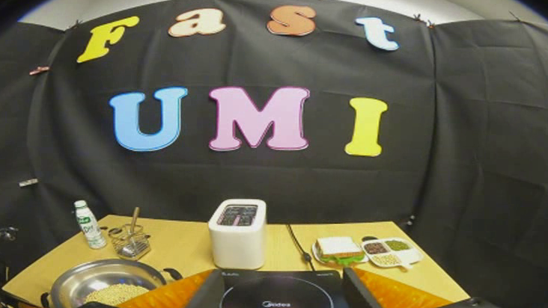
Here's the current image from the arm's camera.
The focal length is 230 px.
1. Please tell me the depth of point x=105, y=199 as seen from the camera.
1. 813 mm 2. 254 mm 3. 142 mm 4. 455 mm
1.
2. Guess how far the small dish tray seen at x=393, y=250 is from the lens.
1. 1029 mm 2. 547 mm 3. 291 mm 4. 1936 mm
2.
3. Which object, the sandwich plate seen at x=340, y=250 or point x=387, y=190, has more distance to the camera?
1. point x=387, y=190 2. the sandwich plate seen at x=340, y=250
1.
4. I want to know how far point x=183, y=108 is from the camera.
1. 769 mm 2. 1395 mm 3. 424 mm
1.
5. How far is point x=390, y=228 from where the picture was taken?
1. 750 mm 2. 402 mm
1.
